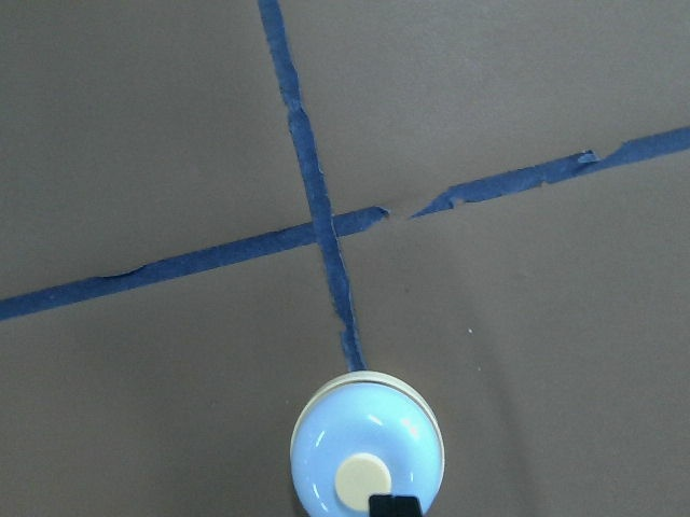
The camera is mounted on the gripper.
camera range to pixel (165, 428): 8.9 in
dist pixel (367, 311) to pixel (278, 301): 1.6 in
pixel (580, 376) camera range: 8.4 in
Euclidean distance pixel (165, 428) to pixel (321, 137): 6.0 in
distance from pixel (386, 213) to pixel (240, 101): 3.5 in
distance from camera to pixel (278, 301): 9.0 in
